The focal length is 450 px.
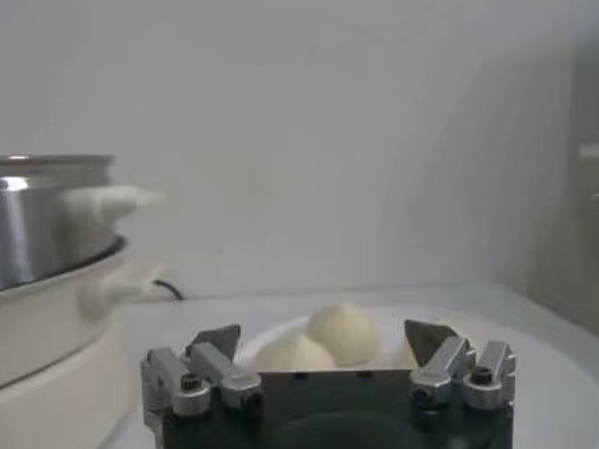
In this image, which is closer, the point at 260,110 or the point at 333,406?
the point at 333,406

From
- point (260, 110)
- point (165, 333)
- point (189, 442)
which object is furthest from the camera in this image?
point (260, 110)

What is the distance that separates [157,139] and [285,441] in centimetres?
61.6

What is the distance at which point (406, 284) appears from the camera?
2.414ft

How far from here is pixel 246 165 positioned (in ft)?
2.26

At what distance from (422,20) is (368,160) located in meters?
0.22

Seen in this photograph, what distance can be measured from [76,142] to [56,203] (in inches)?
16.12

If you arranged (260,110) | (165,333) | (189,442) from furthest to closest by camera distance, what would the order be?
(260,110) > (165,333) > (189,442)

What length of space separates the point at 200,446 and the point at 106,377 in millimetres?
258

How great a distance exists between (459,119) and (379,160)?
0.14 m

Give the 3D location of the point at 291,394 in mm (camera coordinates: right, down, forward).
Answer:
(-3, 55, 145)

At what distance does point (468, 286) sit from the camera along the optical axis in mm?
724

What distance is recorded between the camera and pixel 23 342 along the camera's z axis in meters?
0.28

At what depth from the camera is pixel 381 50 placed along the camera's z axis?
0.68 meters

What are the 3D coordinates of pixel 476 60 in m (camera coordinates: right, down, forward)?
(0.277, -0.257, 0.695)

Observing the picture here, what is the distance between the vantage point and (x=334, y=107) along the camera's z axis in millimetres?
686

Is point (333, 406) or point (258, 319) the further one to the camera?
point (258, 319)

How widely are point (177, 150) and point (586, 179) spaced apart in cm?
66.7

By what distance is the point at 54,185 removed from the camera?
299mm

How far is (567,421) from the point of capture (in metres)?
0.32

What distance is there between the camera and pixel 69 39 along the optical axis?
2.076 feet

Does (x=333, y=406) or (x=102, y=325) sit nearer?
(x=333, y=406)

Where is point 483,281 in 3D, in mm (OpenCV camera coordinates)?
(312, 97, 746)
